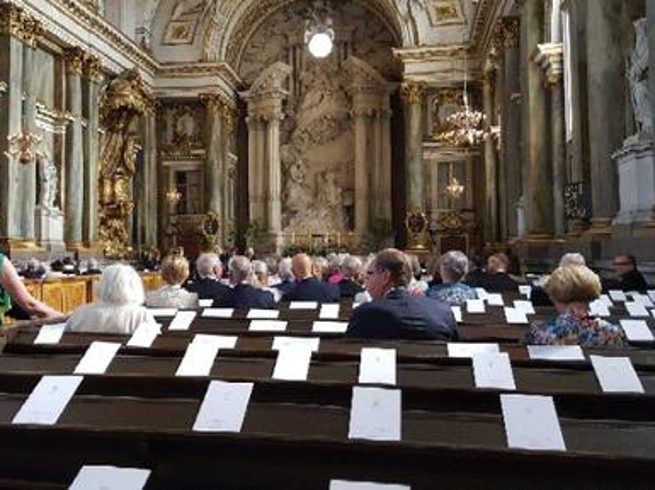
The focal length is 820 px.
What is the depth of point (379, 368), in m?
2.846
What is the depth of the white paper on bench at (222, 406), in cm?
240.4
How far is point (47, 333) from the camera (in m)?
4.051
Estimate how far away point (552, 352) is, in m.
3.055
